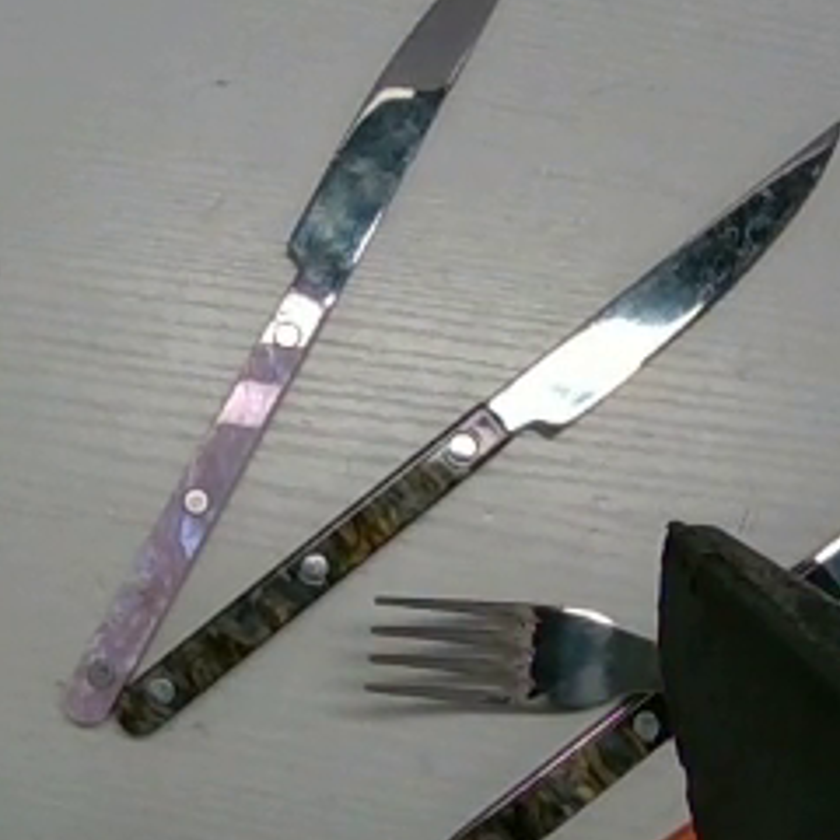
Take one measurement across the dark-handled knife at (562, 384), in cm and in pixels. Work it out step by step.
Actual span ≈ 21.9 cm
Edge pixels: (128, 726), (818, 183)
Apparent span = √((818 - 128)² + (726 - 183)²) = 878 px
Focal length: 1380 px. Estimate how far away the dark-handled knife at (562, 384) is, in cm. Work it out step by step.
Distance from the camera = focal length × actual span / apparent span = 1380 × 21.9 / 878 = 34.4 cm
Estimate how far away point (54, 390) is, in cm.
33.7
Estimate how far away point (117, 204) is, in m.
0.346
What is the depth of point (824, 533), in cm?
33.7
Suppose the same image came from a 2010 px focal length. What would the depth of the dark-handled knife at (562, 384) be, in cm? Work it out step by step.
Distance from the camera = focal length × actual span / apparent span = 2010 × 21.9 / 878 = 50.1 cm
